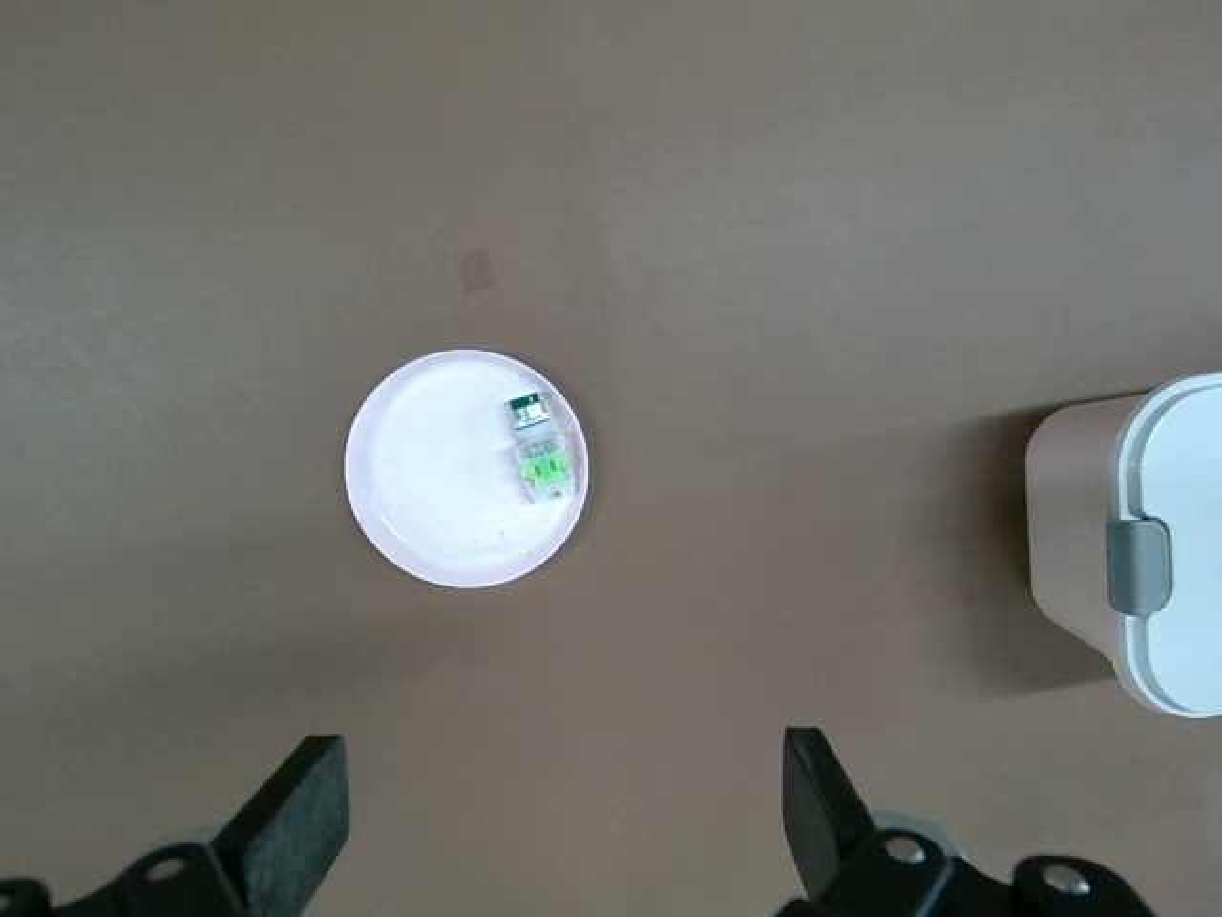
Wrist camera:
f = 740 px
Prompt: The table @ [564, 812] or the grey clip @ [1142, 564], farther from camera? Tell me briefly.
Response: The table, it's more distant.

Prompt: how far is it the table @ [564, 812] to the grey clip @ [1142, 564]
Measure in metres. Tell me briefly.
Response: The distance is about 0.477 meters.

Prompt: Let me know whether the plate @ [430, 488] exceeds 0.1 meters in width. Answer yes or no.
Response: Yes.

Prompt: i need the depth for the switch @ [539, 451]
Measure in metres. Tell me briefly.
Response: It's roughly 0.561 meters from the lens.

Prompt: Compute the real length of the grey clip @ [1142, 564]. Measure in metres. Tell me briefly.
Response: About 0.066 meters, I think.

